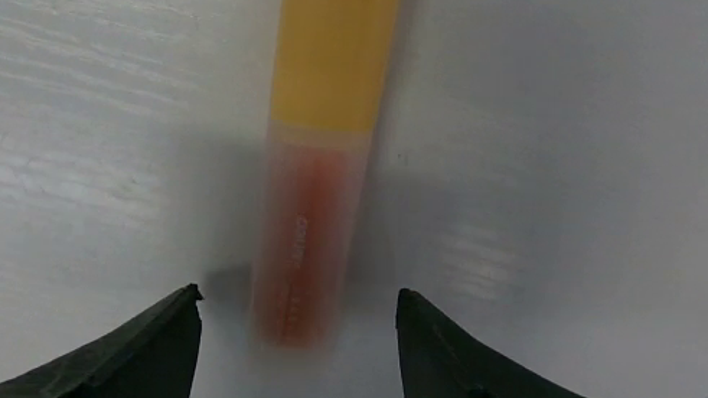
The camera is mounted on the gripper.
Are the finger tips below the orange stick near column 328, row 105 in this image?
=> yes
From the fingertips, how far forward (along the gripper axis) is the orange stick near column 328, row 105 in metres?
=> 0.017
